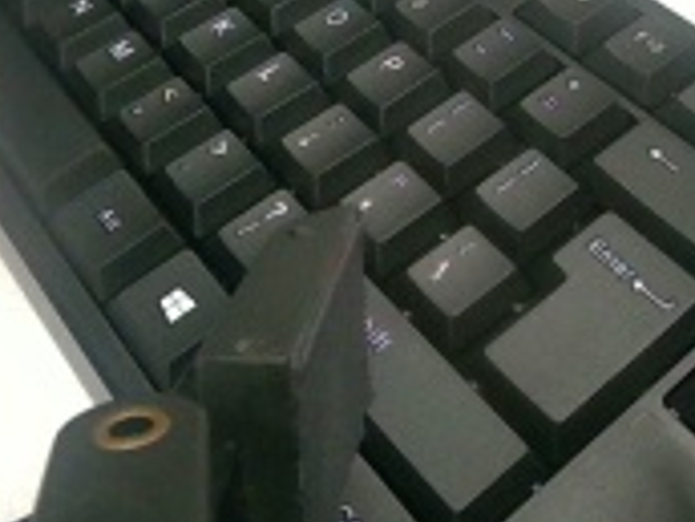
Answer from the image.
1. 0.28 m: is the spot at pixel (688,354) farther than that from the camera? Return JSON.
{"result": false}
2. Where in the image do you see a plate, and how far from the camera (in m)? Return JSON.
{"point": null, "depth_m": null}
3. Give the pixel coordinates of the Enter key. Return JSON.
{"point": [608, 321]}
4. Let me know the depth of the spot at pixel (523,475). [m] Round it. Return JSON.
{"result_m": 0.12}
